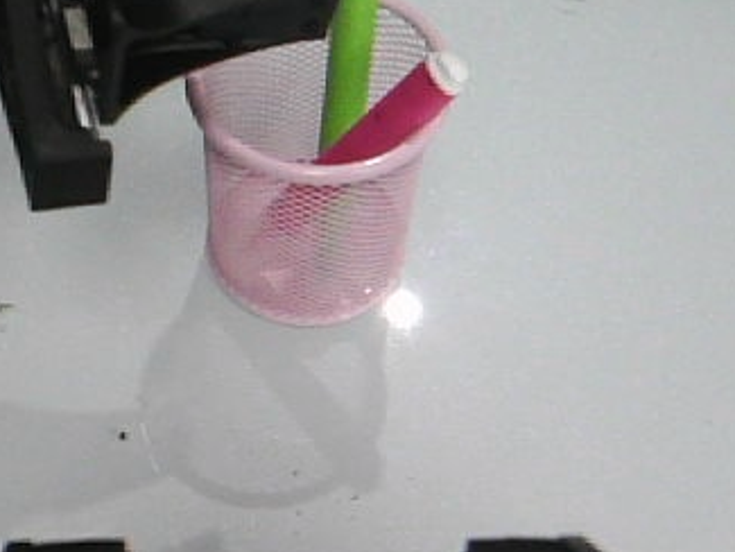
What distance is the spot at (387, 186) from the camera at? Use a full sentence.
Relative to the camera, the spot at (387, 186) sits at a depth of 37.2 cm.
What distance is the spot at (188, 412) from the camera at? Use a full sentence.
Relative to the camera, the spot at (188, 412) sits at a depth of 40.8 cm.
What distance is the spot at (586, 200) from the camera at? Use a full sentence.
Relative to the camera, the spot at (586, 200) sits at a depth of 48.1 cm.
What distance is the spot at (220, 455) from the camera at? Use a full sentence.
Relative to the camera, the spot at (220, 455) sits at a depth of 40.0 cm.
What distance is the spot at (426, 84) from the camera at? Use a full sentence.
Relative to the camera, the spot at (426, 84) sits at a depth of 35.0 cm.
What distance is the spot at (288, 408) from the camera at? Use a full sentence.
Relative to the camera, the spot at (288, 408) sits at a depth of 41.3 cm.
